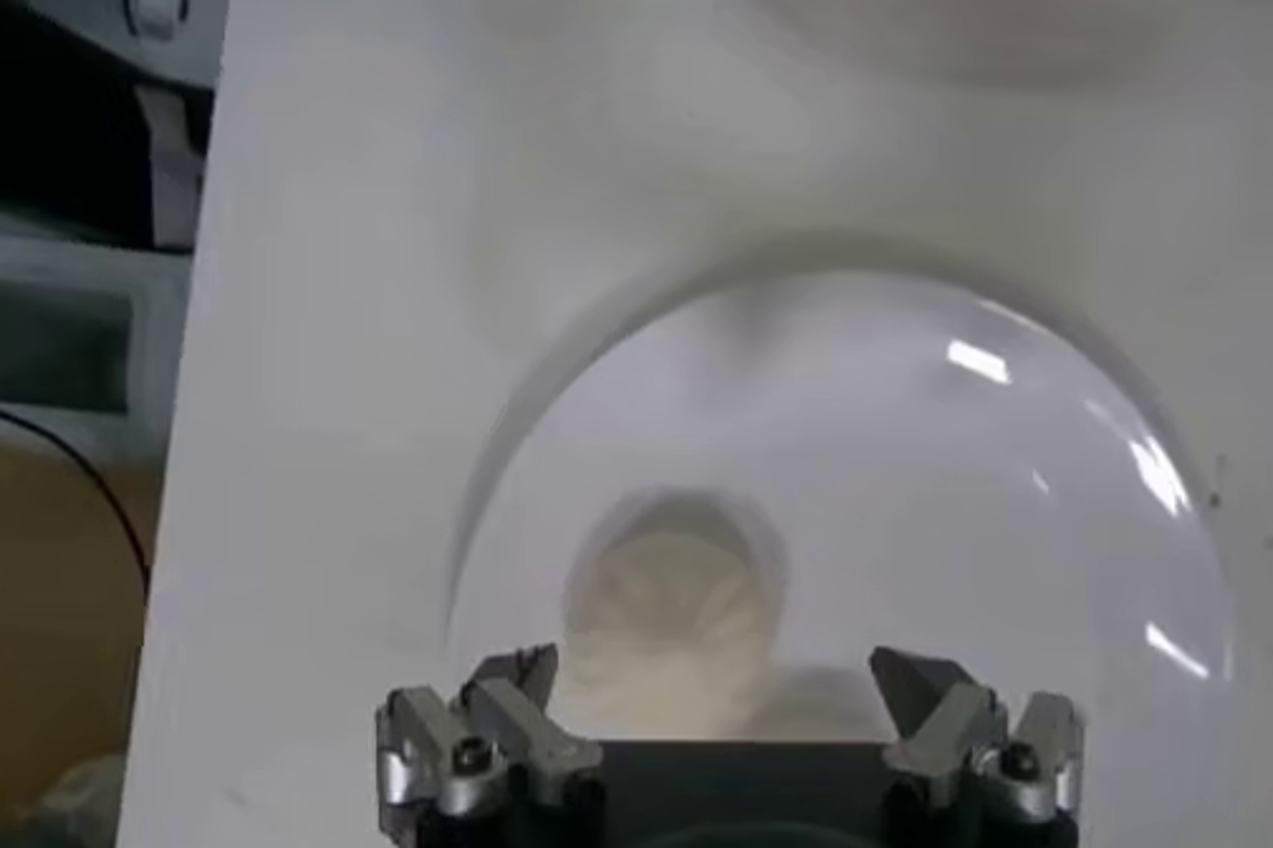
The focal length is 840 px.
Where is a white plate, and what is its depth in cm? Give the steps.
Location: (953, 468)
Edge pixels: (546, 413), (1225, 688)
Span in the image = sqrt((1225 - 546)**2 + (688 - 413)**2) = 733 px
True span ~ 30.4 cm
Distance = focal length * true span / span in the image = 840 * 30.4 / 733 = 34.8 cm
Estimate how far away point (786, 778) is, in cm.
15.5
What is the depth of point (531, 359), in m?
0.348
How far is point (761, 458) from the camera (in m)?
0.346
